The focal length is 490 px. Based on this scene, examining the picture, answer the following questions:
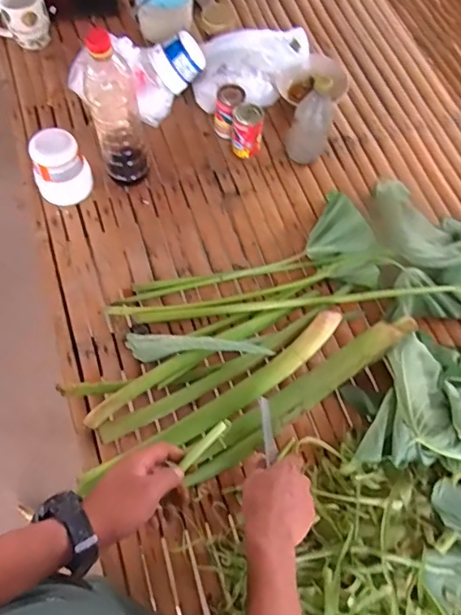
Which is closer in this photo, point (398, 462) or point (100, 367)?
point (398, 462)

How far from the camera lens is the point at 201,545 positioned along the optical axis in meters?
0.65

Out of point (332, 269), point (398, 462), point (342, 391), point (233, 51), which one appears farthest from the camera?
point (233, 51)

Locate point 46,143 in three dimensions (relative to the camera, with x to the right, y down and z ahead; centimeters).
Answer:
(-29.5, -26.4, 79.3)

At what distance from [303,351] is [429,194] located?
41.6cm

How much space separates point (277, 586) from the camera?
1.585ft

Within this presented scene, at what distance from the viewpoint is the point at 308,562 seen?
62.5cm

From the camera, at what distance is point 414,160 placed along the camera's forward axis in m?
0.95

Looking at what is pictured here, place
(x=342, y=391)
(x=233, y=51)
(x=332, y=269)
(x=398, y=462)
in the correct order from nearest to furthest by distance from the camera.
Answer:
(x=398, y=462) → (x=342, y=391) → (x=332, y=269) → (x=233, y=51)

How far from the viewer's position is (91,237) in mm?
855

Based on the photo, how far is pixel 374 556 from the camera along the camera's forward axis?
25.08 inches

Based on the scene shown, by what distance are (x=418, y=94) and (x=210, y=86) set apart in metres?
0.43

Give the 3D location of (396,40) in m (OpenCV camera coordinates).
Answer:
(0.360, -0.578, 1.069)

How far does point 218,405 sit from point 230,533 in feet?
0.56

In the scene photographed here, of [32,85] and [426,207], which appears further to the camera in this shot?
[32,85]

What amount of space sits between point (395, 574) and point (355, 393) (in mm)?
240

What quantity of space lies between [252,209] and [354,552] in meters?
0.56

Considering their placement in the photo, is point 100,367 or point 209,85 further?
point 209,85

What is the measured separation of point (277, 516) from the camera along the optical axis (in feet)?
1.82

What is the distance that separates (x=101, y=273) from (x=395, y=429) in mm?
517

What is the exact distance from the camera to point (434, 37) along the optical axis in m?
1.84

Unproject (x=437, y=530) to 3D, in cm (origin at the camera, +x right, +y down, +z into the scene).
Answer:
(27.4, 29.5, 65.4)

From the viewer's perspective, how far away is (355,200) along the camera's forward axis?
0.92m
